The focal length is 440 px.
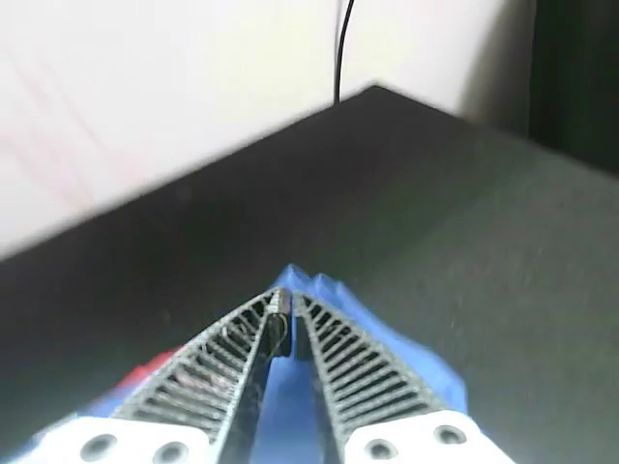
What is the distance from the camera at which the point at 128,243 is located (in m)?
0.265

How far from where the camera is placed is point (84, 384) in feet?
0.671

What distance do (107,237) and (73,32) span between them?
116 millimetres

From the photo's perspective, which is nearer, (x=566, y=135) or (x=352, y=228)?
(x=352, y=228)

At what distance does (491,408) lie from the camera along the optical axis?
0.175m

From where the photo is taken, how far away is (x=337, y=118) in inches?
13.13

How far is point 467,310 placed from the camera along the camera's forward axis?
20.6 centimetres

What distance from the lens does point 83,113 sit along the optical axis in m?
0.255

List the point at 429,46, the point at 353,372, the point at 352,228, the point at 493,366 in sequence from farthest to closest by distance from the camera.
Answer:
the point at 429,46 > the point at 352,228 > the point at 493,366 > the point at 353,372

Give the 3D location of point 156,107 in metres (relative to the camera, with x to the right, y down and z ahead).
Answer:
(-0.094, -0.074, 0.277)

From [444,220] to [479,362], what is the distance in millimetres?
85

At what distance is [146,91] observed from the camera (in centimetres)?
26.9

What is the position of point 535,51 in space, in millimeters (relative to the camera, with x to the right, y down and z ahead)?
(201, -153, 385)

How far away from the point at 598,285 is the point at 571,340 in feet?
0.117

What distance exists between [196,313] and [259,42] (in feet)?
0.603

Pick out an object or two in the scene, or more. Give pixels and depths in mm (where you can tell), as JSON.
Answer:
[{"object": "pale wall", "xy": [146, 107], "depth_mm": 274}, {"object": "blue shirt", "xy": [387, 342]}, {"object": "thin black cable", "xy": [340, 49]}]

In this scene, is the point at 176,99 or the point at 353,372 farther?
the point at 176,99

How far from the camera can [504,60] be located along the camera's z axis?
18.31 inches
